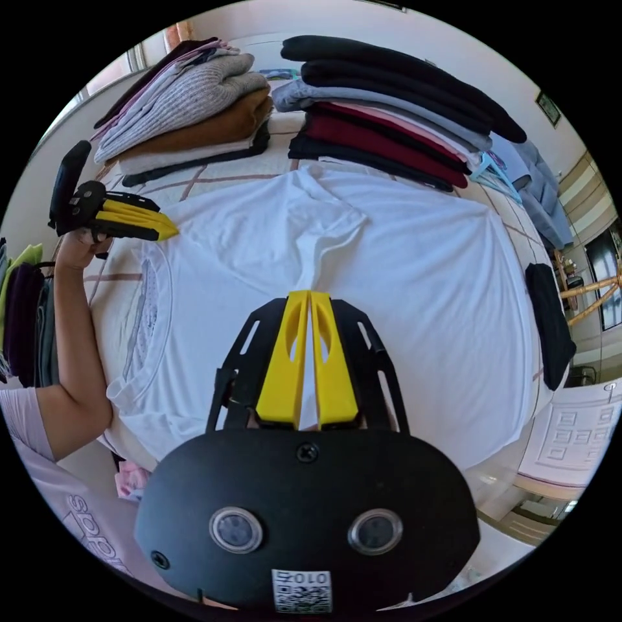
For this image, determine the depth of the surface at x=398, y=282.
That's 8.3 inches.
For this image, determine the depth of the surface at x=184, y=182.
That's 9.3 inches.
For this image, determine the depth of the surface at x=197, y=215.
That's 8.6 inches.
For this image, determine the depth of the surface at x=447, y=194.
That's 10.7 inches.
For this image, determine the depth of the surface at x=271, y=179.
That's 9.5 inches.
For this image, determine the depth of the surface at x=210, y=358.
That's 6.8 inches.
